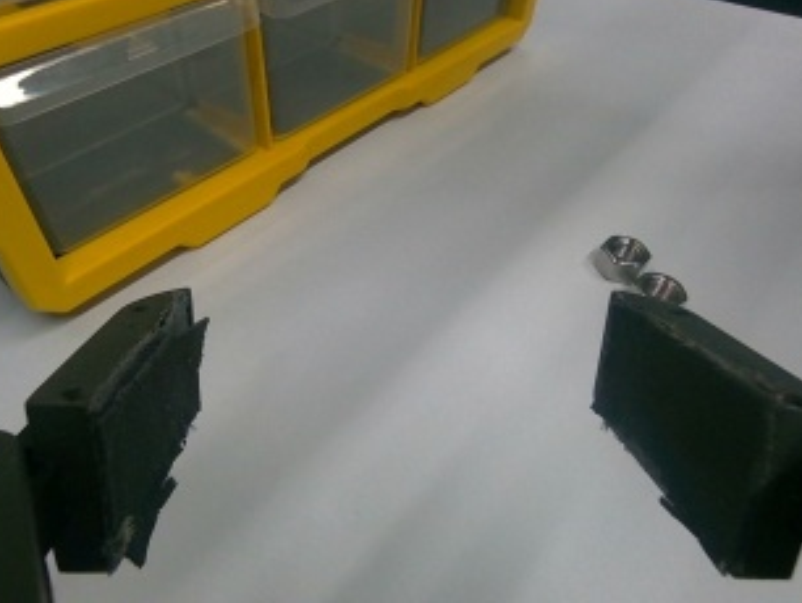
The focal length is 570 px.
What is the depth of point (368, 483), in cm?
20.2
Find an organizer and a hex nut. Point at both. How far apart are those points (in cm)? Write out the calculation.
Organizer: at (103, 114), depth ≈ 22.1 cm
Hex nut: at (619, 258), depth ≈ 26.7 cm
Gap in the image plane ≈ 23.0 cm
Depth gap = 26.7 - 22.1 = 4.6 cm
Straight-line distance = √(gap in the image plane² + depth gap²) = √(23.0² + 4.6²) = 23.5 cm
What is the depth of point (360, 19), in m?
0.30
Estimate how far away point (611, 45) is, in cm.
44.2
